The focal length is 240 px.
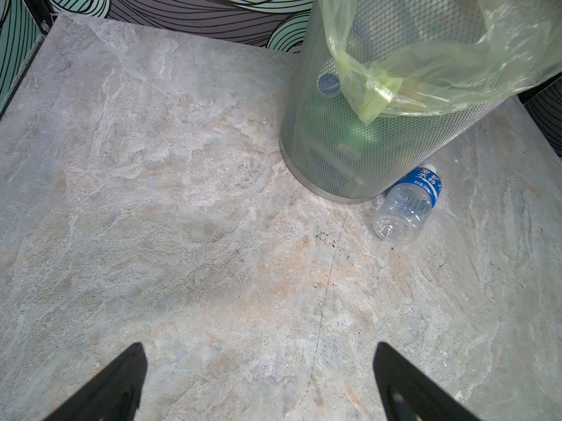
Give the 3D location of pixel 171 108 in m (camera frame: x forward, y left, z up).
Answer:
(0.394, 0.188, 0.163)

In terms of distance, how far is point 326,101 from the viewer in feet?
0.909

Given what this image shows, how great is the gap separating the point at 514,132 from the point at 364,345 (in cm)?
65.4

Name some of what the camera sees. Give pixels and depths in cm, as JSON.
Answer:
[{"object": "pale green liner", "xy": [413, 69], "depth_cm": 19.6}]

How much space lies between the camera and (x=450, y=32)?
0.167 m

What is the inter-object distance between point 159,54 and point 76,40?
141 mm

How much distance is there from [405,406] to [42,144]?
46.5 centimetres

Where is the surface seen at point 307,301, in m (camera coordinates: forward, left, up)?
(0.315, -0.033, -0.113)

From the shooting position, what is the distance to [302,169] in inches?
14.68

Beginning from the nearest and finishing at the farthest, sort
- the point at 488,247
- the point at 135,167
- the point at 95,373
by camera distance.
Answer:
the point at 95,373 < the point at 135,167 < the point at 488,247

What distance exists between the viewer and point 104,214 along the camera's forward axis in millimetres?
291

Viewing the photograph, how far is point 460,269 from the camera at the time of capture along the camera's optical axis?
0.406 meters

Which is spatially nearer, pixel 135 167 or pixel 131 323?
pixel 131 323

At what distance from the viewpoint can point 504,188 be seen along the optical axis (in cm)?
52.8

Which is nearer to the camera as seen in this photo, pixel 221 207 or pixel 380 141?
pixel 380 141

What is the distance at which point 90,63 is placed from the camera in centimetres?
39.0

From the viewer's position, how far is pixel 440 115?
8.85 inches

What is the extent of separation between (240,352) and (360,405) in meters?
0.151
